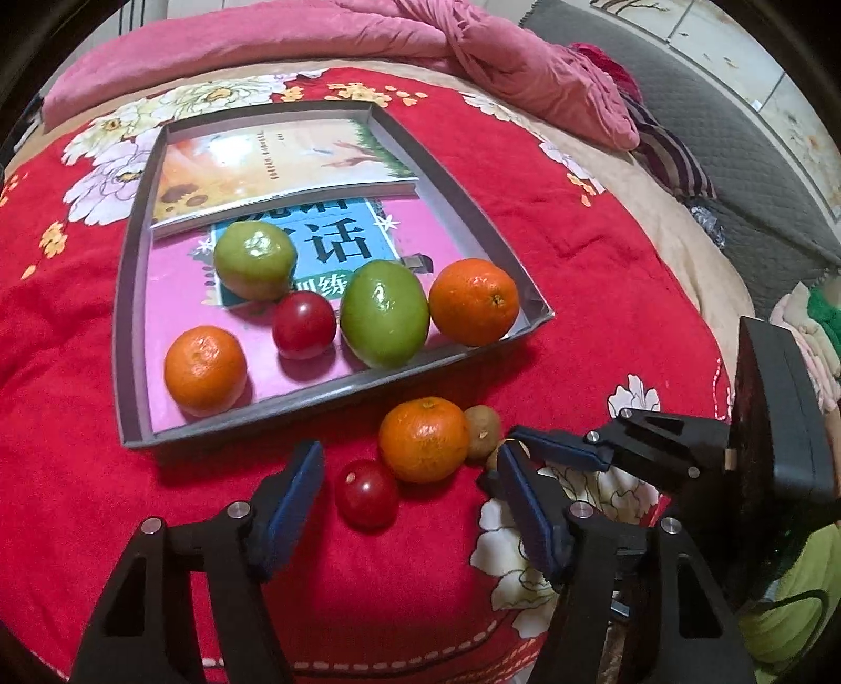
**If the yellow-covered book were spun around to face directly away from the larger orange at [474, 301], which side of the picture would it be facing, right or left?
1) right 2) left**
2

**If I crop a thin strip at a time from the right side, which of the yellow-covered book or the larger orange at [474, 301] stays in the picture longer?
1) the yellow-covered book 2) the larger orange**
1

**With image rows numbered from the top starting at zero, is the row number of the yellow-covered book larger than that of the larger orange at [474, 301]?
1) yes 2) no**
2

**Suppose the image is mirrored top-to-bottom; is the yellow-covered book then positioned lower in it than the larger orange at [474, 301]?
1) no 2) yes**
2

**In a depth map where nearer surfaces are rendered brighter, which of the yellow-covered book or the larger orange at [474, 301] would appear brighter?
1) the yellow-covered book 2) the larger orange**
2

